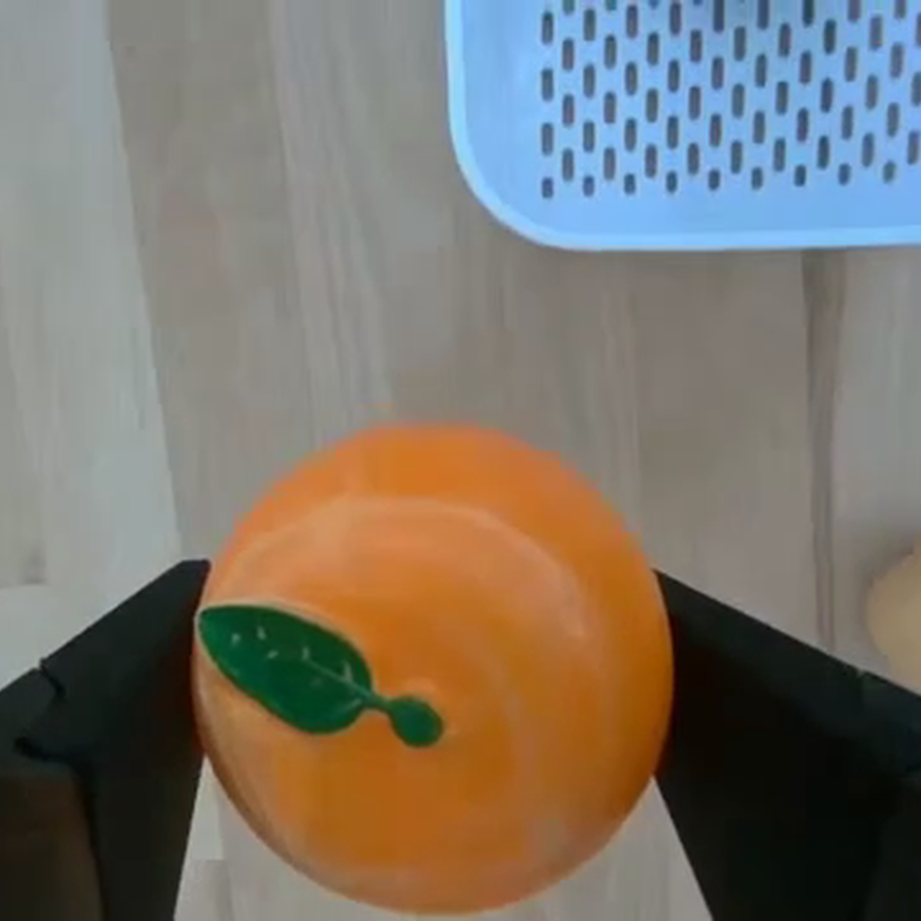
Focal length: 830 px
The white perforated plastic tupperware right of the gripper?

Yes.

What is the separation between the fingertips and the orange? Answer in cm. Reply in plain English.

My estimate: 3.7 centimeters.

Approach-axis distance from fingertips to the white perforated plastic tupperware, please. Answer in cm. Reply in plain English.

Something like 14.9 centimeters.

